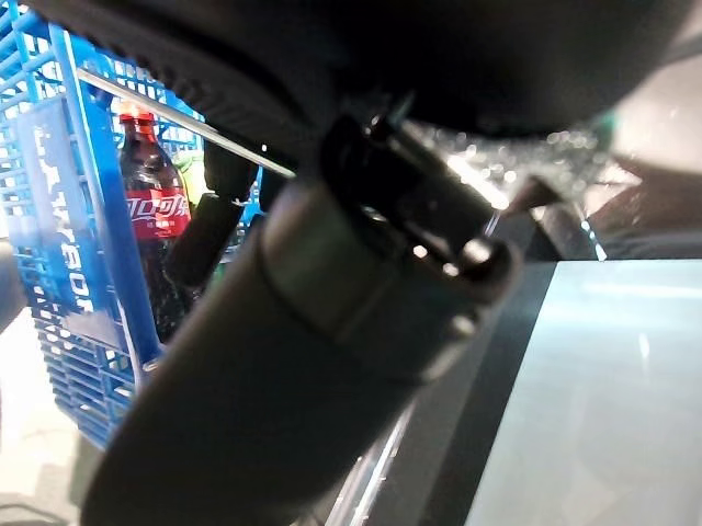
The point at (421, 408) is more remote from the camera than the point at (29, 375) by 7.3 inches.
